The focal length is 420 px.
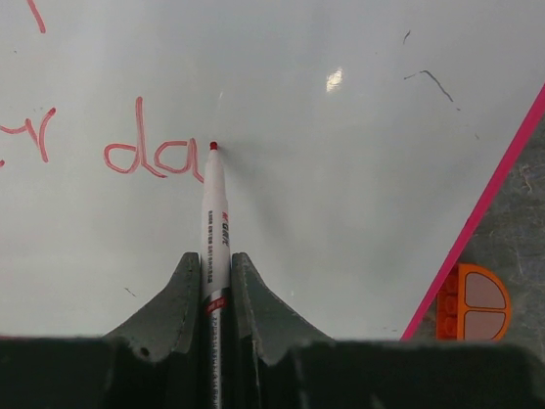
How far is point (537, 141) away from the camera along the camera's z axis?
36.7 centimetres

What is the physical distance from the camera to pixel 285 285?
250 mm

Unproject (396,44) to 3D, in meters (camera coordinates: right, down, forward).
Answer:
(0.044, -0.057, 0.158)

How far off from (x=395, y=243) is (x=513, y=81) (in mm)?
92

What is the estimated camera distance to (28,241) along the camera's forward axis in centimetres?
22.0

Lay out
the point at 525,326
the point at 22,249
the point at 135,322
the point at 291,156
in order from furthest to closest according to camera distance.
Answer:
the point at 525,326 → the point at 22,249 → the point at 291,156 → the point at 135,322

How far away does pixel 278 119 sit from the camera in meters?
0.176

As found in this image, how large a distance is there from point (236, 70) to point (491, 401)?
14.8cm

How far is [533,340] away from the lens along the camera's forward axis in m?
0.353

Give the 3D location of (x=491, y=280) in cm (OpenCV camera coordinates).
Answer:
(15.6, 5.5, 32.1)

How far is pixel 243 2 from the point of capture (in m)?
0.145

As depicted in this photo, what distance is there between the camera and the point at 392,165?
7.66 inches

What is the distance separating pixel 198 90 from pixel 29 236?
0.131 metres

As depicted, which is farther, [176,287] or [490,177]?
[490,177]

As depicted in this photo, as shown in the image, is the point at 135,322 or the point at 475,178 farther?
the point at 475,178

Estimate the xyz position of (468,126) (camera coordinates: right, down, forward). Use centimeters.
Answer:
(7.9, -3.2, 18.3)

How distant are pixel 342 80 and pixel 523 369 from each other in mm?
145

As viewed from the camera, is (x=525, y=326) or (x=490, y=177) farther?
(x=525, y=326)

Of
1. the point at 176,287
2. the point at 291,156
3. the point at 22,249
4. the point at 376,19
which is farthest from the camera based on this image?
the point at 22,249

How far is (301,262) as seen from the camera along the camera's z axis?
0.237m

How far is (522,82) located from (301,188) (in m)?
0.094

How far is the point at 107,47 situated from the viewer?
153 mm

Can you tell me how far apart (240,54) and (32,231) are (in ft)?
0.488
